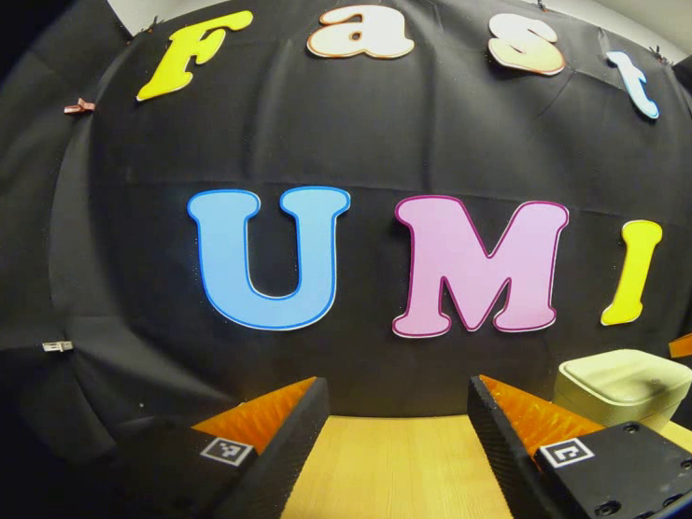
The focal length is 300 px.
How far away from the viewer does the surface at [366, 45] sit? roughly 18.6 inches
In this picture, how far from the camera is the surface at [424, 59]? roughly 18.3 inches
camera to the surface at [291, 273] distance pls roughly 20.7 inches
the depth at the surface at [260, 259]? roughly 20.8 inches
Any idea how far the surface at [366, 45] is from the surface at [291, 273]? roughly 21.6 inches
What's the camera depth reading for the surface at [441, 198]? roughly 19.1 inches
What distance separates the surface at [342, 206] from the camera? roughly 19.7 inches
